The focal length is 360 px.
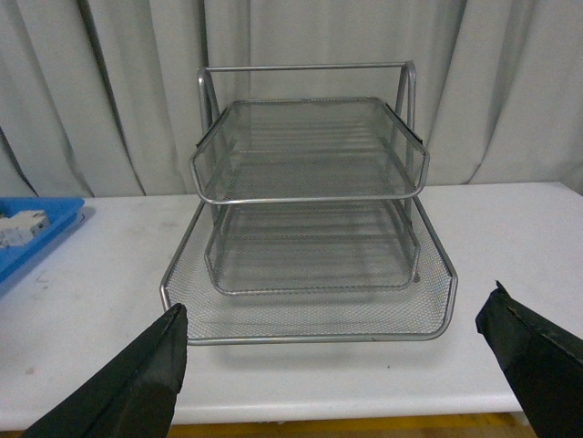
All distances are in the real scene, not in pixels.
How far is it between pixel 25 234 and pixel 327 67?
56.6 centimetres

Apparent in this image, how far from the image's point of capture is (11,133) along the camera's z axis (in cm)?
64.7

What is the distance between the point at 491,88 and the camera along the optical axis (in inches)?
24.28

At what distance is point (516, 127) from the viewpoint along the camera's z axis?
64.6 centimetres

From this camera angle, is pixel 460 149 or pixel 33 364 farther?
pixel 460 149

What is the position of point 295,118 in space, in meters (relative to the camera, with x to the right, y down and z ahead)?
(0.007, -0.190, 0.657)

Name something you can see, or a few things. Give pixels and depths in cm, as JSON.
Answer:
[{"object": "rack", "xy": [310, 197], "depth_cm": 36.3}]

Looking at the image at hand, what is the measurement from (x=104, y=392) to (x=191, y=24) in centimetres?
60.8

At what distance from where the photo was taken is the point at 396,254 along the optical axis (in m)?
0.548

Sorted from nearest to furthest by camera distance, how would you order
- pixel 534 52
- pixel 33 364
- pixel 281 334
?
pixel 281 334 → pixel 33 364 → pixel 534 52

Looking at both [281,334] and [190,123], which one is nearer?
[281,334]

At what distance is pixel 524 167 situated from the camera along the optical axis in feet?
2.295

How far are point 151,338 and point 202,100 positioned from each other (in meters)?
0.546

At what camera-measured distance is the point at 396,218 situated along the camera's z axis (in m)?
0.581

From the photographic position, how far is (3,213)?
0.687 metres

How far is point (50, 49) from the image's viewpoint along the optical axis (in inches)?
22.20

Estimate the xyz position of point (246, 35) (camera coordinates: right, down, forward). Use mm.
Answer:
(-72, -299, 573)

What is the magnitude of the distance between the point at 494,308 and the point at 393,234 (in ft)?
1.665
